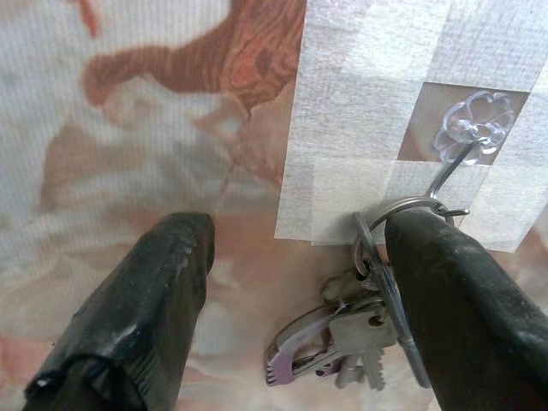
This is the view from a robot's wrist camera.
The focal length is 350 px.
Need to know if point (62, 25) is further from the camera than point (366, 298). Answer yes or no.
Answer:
No
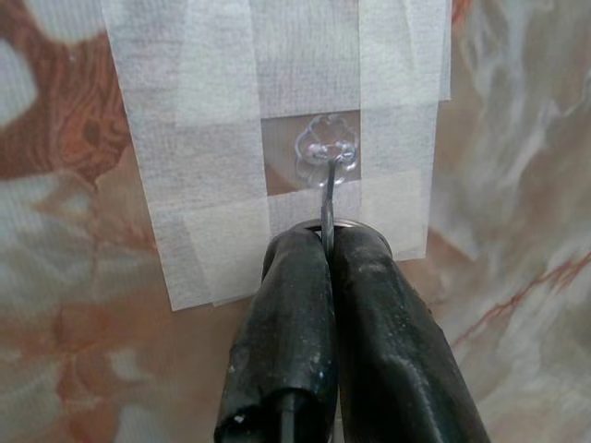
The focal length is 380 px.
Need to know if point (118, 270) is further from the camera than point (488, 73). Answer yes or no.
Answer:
No
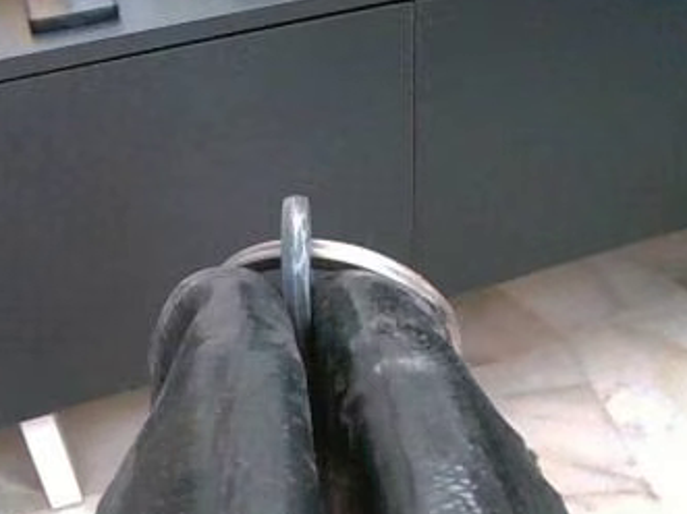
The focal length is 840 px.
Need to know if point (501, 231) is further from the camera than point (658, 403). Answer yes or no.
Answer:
No
